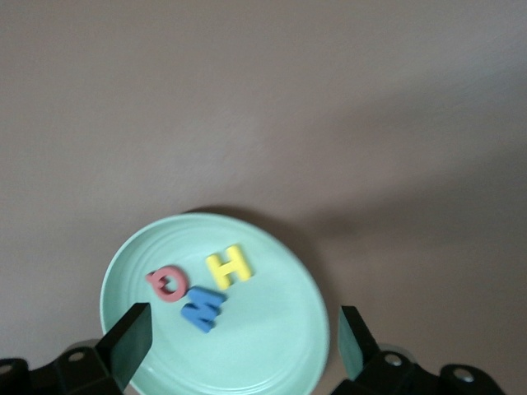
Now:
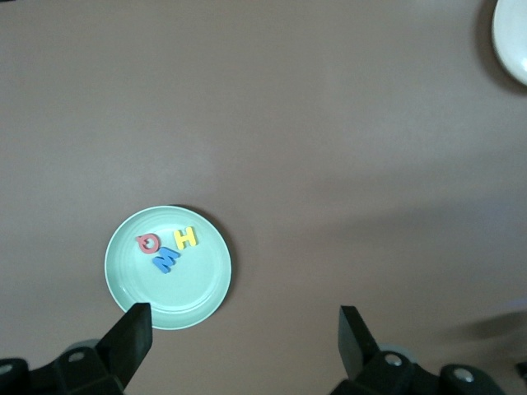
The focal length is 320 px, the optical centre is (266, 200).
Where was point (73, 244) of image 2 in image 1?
[59, 296]
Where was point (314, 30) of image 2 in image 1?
out of view
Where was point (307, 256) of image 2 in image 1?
[482, 272]
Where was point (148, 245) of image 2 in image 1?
[169, 286]
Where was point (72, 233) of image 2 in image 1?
[54, 278]
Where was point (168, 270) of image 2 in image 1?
[210, 326]
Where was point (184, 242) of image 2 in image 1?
[229, 275]
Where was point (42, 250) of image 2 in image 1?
[20, 309]
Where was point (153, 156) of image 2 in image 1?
[144, 125]
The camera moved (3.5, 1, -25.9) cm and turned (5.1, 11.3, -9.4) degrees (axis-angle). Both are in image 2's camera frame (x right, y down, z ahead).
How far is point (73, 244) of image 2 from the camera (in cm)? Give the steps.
In image 1: (59, 296)
Lens distortion: small
With the camera's turn undone = (59, 296) rotated by (-5.1, -11.3, 9.4) degrees = (-73, 299)
Disparity in x = -73 − 73 = -146 px
Pixels from centre = -73 − 266 = -339 px
Depth = (focal length × move right − pixels from centre × move ahead) / disparity = (320 × 3.5 − (-339) × (-25.9)) / (-146) = (1120 − 8780.1) / (-146) = -7660.1 / (-146) = 52.5 cm
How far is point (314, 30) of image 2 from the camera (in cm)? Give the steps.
In image 1: out of view, so can't triangulate
Estimated depth ≈ 49.6 cm
